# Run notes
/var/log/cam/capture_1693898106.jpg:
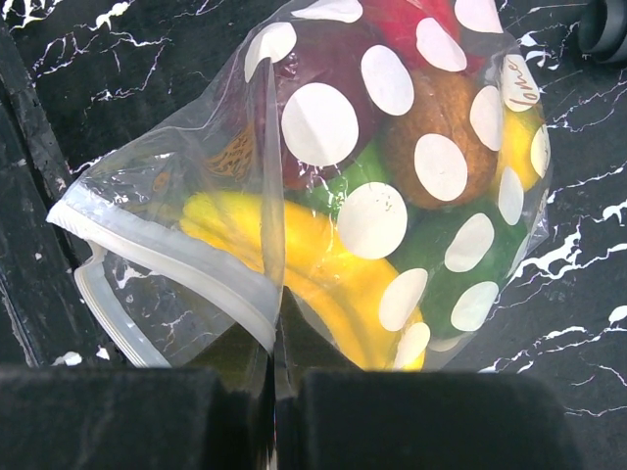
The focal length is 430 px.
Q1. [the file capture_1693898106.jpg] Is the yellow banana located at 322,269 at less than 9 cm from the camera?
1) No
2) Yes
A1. 1

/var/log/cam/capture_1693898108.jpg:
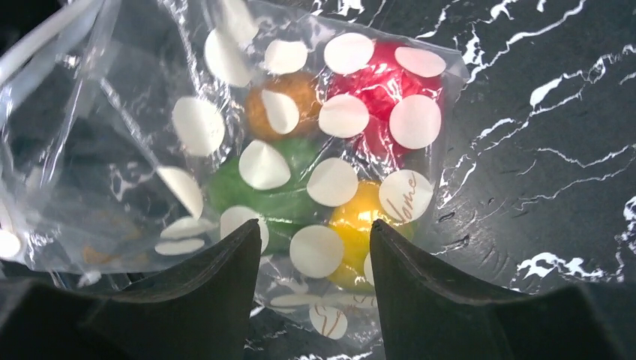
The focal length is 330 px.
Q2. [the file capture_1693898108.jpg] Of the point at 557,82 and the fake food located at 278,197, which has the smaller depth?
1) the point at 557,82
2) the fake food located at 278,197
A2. 2

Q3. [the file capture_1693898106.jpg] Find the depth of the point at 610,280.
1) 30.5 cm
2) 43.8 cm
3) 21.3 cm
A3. 1

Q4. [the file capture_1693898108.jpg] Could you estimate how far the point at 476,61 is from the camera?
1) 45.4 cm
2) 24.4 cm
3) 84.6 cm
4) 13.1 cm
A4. 2

